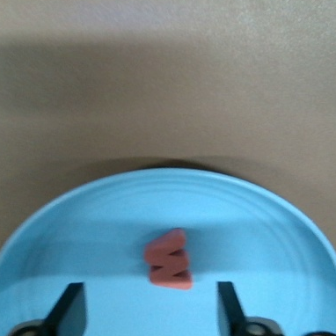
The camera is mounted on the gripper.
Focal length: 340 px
The red letter at <169, 259> is located 1 in from the end effector's fingertips.
